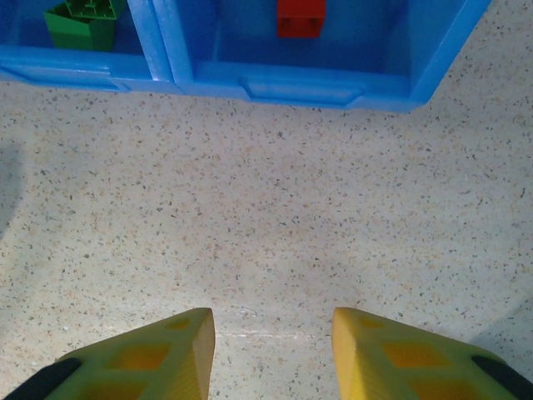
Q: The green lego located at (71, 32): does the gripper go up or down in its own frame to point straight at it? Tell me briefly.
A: It's up.
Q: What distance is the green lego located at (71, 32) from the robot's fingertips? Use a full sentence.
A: The distance from the fingertips to the green lego located at (71, 32) is 240 mm.
